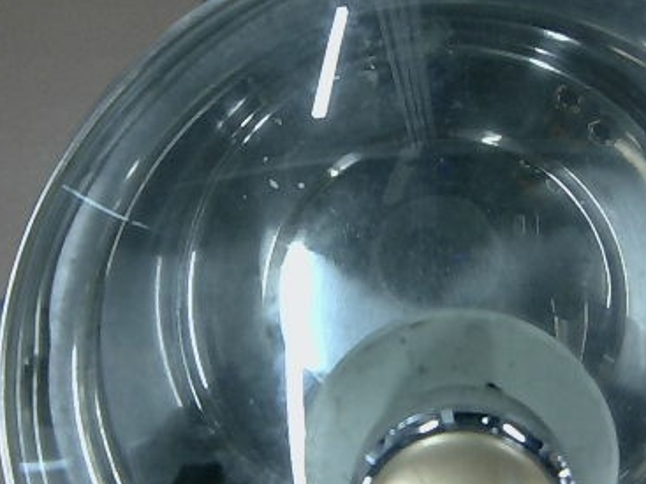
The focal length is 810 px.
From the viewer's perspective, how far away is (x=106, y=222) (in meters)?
0.226

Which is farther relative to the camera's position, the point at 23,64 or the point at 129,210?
the point at 23,64

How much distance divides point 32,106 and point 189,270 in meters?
0.141

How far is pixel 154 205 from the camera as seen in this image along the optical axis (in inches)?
9.29

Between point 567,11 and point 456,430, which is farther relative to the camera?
point 567,11

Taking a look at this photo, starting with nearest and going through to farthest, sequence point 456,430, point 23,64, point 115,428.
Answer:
point 456,430 < point 115,428 < point 23,64

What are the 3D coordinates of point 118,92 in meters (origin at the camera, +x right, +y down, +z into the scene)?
(-0.050, -0.037, 0.206)

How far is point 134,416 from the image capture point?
25.1cm

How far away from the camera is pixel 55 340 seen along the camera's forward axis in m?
0.228

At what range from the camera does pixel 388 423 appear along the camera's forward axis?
164 mm

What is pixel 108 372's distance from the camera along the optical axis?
0.242m

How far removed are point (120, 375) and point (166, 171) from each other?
0.202 ft

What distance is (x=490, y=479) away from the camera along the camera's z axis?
154 mm

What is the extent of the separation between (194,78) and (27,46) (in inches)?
6.55

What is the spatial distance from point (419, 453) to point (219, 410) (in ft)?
0.431

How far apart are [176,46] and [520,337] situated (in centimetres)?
11.0

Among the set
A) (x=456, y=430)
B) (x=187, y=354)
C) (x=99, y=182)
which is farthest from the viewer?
(x=187, y=354)

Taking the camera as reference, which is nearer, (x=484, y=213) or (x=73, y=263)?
(x=73, y=263)

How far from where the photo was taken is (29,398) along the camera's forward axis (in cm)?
22.7

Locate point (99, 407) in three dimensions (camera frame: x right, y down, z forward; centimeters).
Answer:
(-6.2, 4.6, 24.1)

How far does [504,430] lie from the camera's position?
0.513ft

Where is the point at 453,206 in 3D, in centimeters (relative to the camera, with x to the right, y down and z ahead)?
(4.4, -1.2, 27.3)

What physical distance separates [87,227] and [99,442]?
6.2cm
